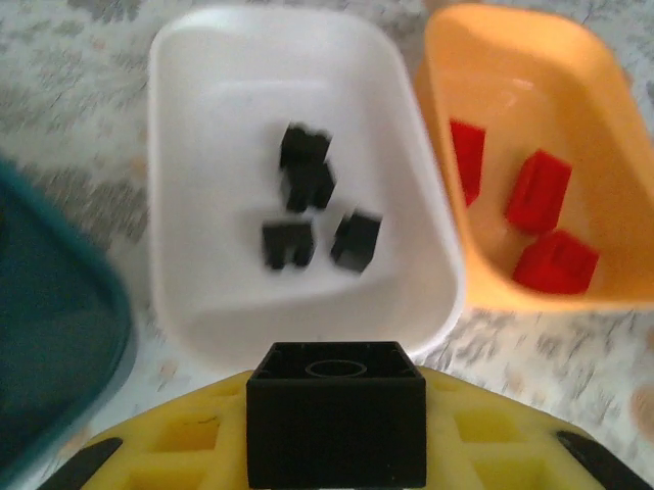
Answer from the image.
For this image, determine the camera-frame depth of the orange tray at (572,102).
Estimated at 34.8 centimetres.
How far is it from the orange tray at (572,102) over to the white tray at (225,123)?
I'd say 29.9 centimetres.
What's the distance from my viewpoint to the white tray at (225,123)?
Maybe 30.2 centimetres.
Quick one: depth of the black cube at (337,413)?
It's about 6.3 centimetres away.
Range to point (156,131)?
22.0 centimetres, roughly.
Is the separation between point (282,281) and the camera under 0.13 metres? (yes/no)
No.
